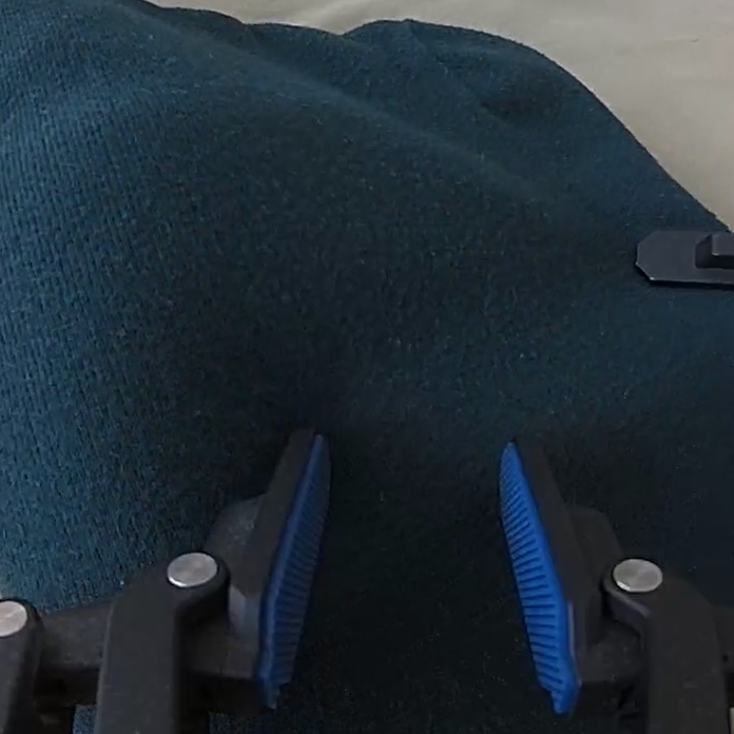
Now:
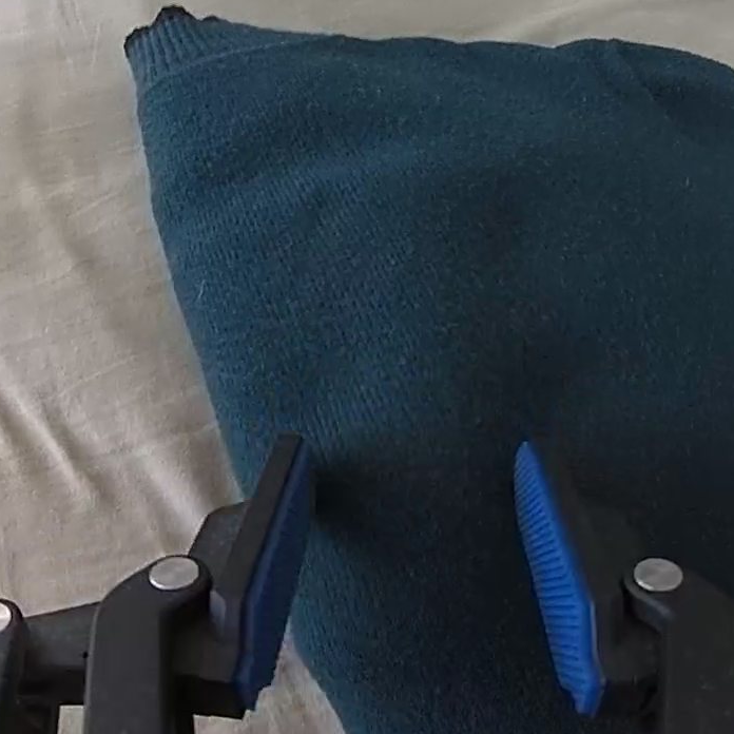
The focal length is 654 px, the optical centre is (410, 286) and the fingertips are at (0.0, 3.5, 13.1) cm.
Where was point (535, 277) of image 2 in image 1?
[285, 244]
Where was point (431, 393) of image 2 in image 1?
[148, 377]
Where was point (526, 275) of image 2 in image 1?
[276, 241]
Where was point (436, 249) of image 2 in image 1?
[175, 203]
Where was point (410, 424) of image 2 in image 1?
[123, 410]
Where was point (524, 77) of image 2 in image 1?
[306, 57]
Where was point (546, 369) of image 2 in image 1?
[278, 359]
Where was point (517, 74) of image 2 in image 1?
[299, 54]
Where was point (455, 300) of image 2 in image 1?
[186, 268]
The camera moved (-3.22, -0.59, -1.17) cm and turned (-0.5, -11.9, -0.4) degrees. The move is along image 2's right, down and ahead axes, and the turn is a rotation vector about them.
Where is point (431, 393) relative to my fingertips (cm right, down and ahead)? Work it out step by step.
Match in image 1: (148, 377)
Lens distortion: too large to triangulate
Estimated depth ≈ 13.6 cm
Right of the camera = (x - centre x) * depth / focal length = (431 - 410) * 13.6 / 654 = 0.4 cm
Down from the camera = (y - centre y) * depth / focal length = (393 - 286) * 13.6 / 654 = 2.2 cm
From the fingertips = (right, down, depth) - fingertips = (0.4, 2.2, 13.6) - (0.0, 3.5, 13.1) = (0.4, -1.3, 0.5) cm
If I closed now, would that point be between the fingertips? maybe
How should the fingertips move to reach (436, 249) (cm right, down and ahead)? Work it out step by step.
Match in image 1: (175, 203)
Lens distortion: too large to triangulate
Estimated depth ≈ 15.9 cm
Right of the camera = (x - centre x) * depth / focal length = (436 - 410) * 15.9 / 654 = 0.6 cm
Down from the camera = (y - centre y) * depth / focal length = (249 - 286) * 15.9 / 654 = -0.9 cm
From the fingertips = (right, down, depth) - fingertips = (0.6, -0.9, 15.9) - (0.0, 3.5, 13.1) = (0.6, -4.4, 2.8) cm
If I closed now, would that point be between the fingertips? no
